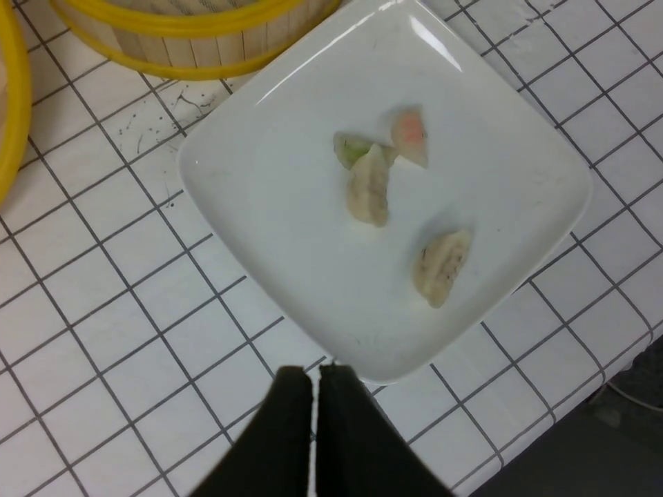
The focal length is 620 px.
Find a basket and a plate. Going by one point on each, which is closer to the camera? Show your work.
Basket: pixel (178, 39), depth ≈ 41.6 cm
Plate: pixel (380, 61), depth ≈ 47.4 cm
Comparison: 41.6 < 47.4
Closer: basket
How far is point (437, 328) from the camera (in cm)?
43.0
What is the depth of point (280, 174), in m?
0.451
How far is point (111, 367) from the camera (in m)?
0.424
